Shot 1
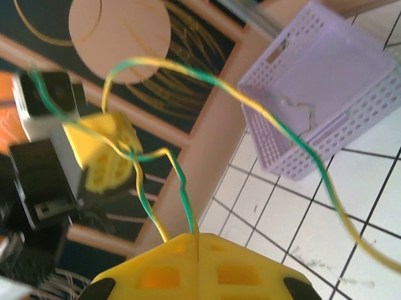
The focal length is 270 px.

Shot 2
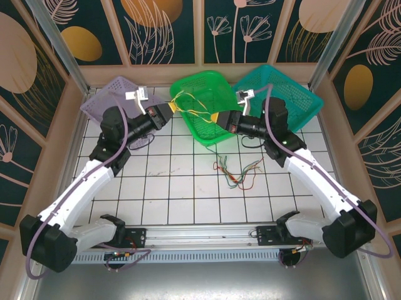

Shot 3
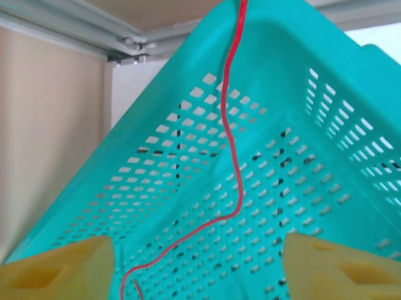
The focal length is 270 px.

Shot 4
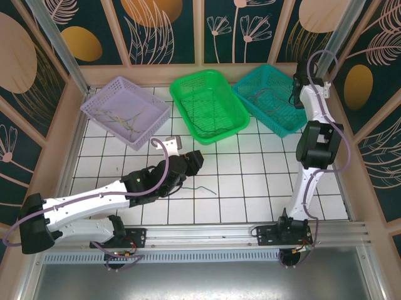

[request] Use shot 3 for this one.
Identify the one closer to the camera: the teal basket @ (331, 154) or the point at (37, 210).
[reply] the teal basket @ (331, 154)
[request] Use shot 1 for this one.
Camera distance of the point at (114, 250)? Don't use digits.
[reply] seven hundred fifty-six millimetres
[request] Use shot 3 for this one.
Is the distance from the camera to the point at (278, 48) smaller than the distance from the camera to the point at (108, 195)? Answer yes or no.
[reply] yes
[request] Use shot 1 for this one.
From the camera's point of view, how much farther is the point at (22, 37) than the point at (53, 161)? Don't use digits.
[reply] three hundred seventy-nine millimetres
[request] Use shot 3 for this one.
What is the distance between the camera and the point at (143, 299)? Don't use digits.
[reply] two hundred ninety-one millimetres
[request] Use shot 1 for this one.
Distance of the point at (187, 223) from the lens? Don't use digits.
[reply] eight hundred twenty millimetres
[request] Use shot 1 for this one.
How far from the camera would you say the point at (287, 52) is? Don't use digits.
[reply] six hundred sixty-eight millimetres
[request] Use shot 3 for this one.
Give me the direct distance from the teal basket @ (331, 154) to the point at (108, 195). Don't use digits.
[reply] one hundred sixty-five millimetres
